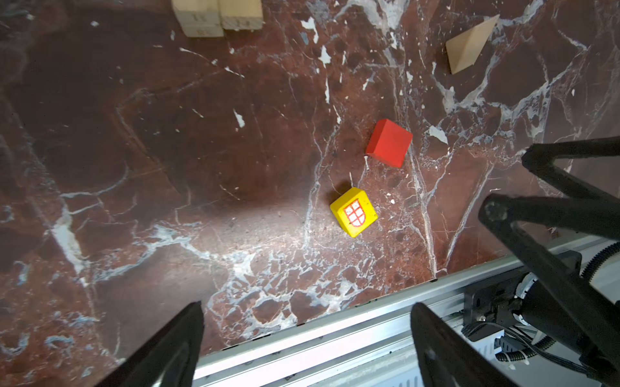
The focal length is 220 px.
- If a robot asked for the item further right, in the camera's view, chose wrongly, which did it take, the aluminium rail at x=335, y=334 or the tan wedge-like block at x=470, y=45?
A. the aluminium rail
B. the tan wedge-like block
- A
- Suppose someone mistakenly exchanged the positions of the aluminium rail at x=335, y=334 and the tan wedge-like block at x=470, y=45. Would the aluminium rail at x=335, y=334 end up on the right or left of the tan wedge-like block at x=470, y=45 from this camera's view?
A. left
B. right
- B
